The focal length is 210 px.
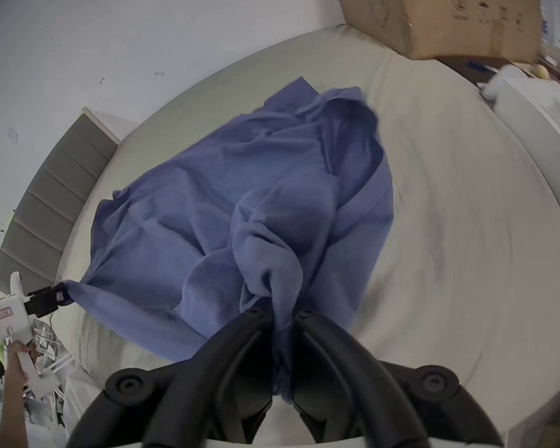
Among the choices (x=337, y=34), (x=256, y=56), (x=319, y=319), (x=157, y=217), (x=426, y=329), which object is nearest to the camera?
(x=319, y=319)

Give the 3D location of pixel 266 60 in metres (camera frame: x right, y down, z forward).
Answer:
(-0.046, -0.561, 0.572)

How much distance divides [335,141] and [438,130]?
0.458 feet

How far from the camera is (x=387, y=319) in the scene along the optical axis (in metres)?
0.141

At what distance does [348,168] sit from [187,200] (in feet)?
0.670

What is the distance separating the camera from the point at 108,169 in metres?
0.823

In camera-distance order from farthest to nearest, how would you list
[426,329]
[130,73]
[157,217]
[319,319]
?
[130,73], [157,217], [426,329], [319,319]

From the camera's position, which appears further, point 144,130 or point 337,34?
point 144,130

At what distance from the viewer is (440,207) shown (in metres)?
0.160

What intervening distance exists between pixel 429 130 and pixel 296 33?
0.878m

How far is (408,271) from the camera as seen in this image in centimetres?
15.0

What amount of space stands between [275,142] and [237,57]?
88.4cm

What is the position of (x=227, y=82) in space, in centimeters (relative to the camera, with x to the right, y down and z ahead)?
(-18.4, -48.8, 59.7)

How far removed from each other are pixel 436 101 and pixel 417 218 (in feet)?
0.691

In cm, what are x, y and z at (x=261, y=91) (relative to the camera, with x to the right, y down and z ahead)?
(-4.4, -31.2, 42.6)

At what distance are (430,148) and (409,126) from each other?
4.6 cm

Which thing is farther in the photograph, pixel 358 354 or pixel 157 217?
pixel 157 217

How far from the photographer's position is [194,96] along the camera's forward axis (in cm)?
68.1

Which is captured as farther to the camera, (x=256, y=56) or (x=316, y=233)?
(x=256, y=56)

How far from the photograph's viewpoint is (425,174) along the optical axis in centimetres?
18.1

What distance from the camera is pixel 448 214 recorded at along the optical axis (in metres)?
0.154

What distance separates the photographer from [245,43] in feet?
2.318

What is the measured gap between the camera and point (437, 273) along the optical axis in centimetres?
13.9
